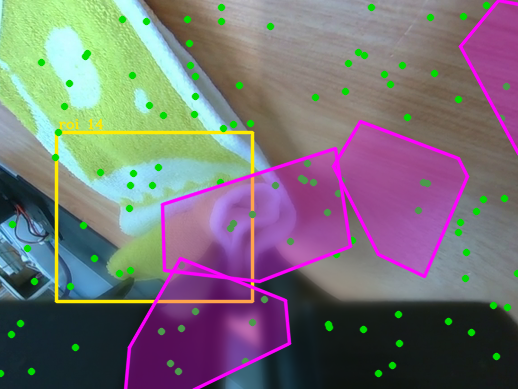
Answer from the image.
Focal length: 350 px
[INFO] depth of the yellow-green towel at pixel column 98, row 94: 14 centimetres.
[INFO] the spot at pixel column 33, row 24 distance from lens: 13 centimetres.
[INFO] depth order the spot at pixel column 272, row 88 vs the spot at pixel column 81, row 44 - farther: The spot at pixel column 81, row 44.
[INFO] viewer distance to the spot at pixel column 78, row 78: 14 centimetres.
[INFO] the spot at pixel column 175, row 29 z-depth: 11 centimetres.
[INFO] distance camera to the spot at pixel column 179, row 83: 11 centimetres.
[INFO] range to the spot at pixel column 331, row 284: 15 centimetres.
